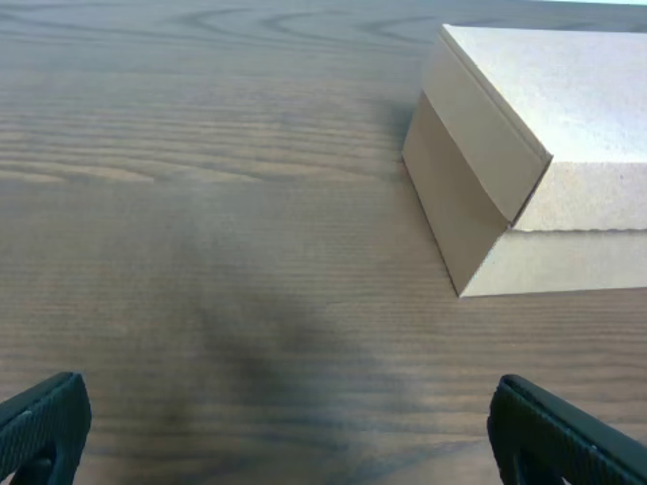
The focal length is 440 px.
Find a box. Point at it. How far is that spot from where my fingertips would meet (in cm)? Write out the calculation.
Where the fingertips would meet: at (282, 398), depth: about 9.5 cm
Box: at (560, 146), depth: about 18.1 cm
Ahead = object depth - fingertip depth = 18.1 - 9.5 = 8.6 cm
Right of the fingertips: about 11.5 cm
Down from the fingertips: about -7.4 cm
Straight-line distance = sqrt(ahead^2 + right^2 + down^2) = sqrt(8.6^2 + 11.5^2 + (-7.4)^2) = 16.2 cm
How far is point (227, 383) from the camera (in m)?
0.22
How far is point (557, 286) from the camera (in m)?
0.26
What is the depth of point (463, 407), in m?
0.22
